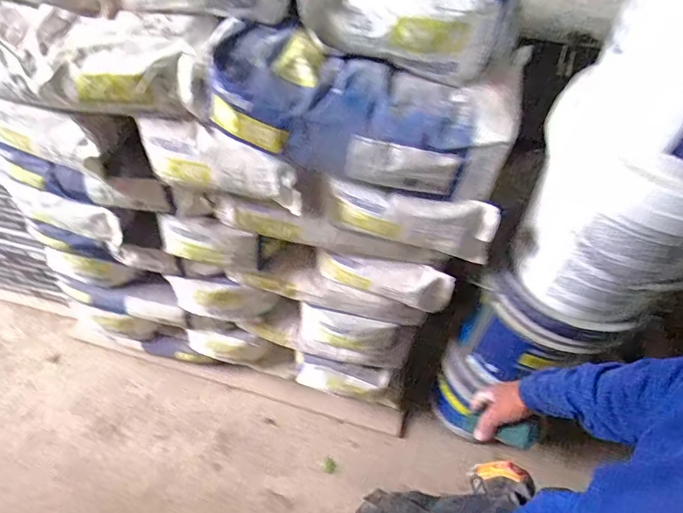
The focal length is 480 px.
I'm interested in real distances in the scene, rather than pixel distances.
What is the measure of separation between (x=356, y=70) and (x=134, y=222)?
579mm

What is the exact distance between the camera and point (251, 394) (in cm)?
149.0

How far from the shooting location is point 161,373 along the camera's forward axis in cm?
152.6

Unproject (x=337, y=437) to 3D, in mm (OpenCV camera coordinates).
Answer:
(-13, 545, 1454)

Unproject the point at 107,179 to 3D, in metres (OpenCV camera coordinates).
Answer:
(-0.453, -0.148, 0.933)

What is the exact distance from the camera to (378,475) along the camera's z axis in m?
1.408

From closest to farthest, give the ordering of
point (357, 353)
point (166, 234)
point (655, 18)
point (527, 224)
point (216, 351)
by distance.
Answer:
point (655, 18) → point (527, 224) → point (166, 234) → point (357, 353) → point (216, 351)

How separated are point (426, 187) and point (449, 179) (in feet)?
0.125

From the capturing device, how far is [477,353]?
1110 millimetres

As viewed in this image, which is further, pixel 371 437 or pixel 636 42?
pixel 371 437

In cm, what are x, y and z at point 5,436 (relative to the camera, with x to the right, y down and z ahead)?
(-98.1, 52.4, 140.4)

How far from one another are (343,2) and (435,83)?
18.7cm

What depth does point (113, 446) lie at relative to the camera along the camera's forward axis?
4.627 feet

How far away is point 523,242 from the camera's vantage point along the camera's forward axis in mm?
837

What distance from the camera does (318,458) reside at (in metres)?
1.420

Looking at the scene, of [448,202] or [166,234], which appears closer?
[448,202]

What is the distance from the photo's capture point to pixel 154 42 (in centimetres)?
75.3

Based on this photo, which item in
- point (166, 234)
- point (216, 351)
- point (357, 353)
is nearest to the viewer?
point (166, 234)

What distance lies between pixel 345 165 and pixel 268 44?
219 mm

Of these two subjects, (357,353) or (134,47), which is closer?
(134,47)

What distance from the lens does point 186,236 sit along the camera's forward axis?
3.326 feet

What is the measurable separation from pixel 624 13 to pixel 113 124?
0.843 meters

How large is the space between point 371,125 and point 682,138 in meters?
0.382
